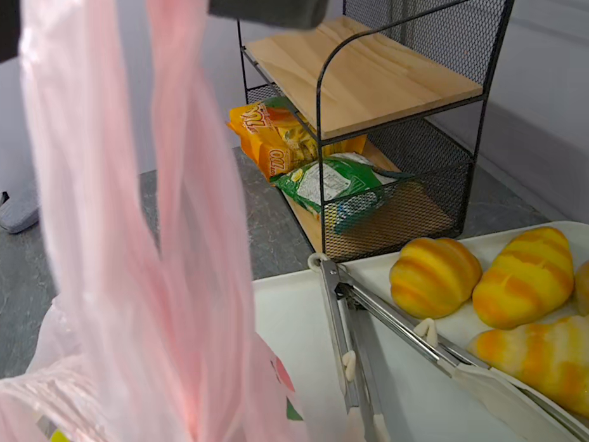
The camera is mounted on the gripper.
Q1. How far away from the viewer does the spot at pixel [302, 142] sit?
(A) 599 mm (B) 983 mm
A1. (A)

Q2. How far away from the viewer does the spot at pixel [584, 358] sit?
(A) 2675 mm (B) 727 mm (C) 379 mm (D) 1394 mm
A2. (C)

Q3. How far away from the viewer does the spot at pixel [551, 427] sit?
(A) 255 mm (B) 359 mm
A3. (B)

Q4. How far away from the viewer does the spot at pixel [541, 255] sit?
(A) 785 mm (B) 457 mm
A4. (B)

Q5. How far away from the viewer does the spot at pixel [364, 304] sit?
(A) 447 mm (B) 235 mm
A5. (A)

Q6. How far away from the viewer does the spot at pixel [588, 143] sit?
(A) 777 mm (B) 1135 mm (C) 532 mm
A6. (C)

